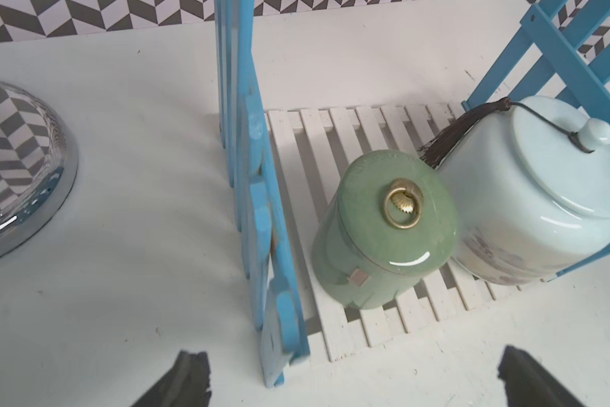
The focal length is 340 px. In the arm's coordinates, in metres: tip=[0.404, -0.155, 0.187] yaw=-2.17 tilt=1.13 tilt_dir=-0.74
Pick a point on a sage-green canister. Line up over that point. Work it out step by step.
Sage-green canister: at (386, 241)
Going straight down, the gripper lands at: (268, 405)
Gap right in the image ≈ 0.049 m
Gap up in the image ≈ 0.070 m
Image right, in the arm's axes = (cos(yaw), sin(yaw)) = (cos(-2.17), sin(-2.17)) = (-0.564, -0.826)
Image up, in the arm's axes = (-sin(yaw), cos(yaw)) = (0.826, -0.564)
Move = gap right * image right + gap up * image up = 0.049 * (-0.564, -0.826) + 0.070 * (0.826, -0.564) = (0.030, -0.080) m
New position = tip + move = (0.404, -0.155) + (0.030, -0.080) = (0.434, -0.235) m
Distance to move = sqrt(0.030^2 + (-0.080)^2) = 0.085 m
Already lined up (within 0.02 m)? 0.085 >= 0.02, so no
